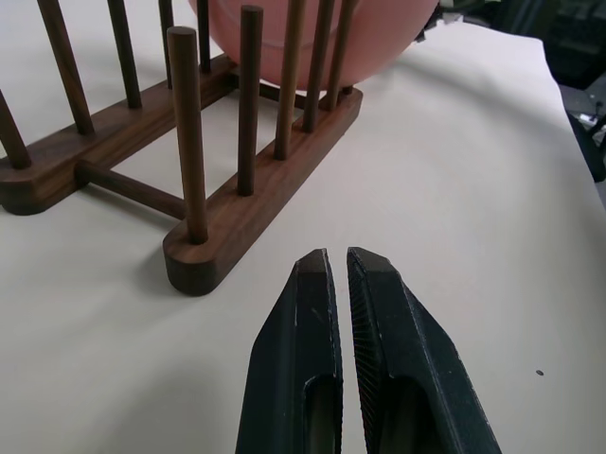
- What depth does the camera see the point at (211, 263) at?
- Looks like 149 millimeters.
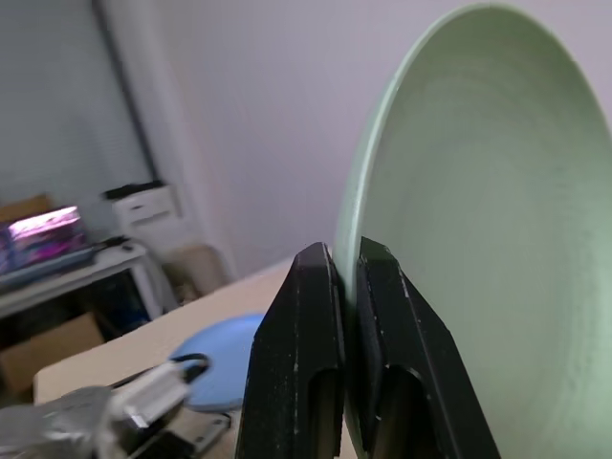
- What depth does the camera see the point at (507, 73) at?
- Looks like 139 millimeters.
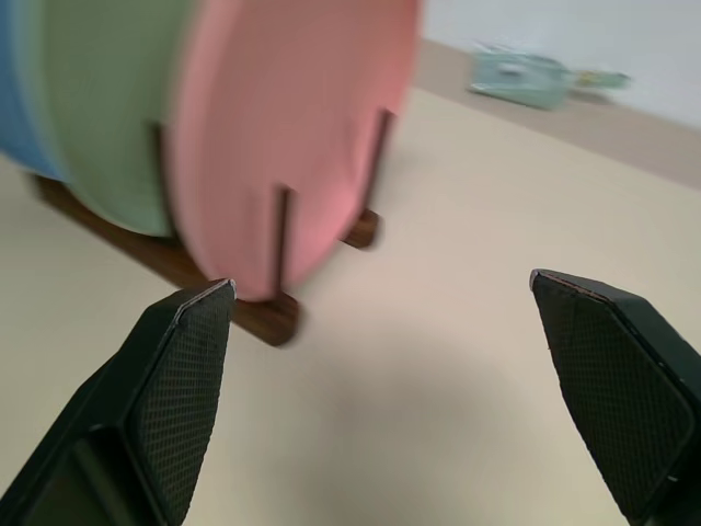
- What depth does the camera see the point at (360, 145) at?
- Looks like 272 millimeters.
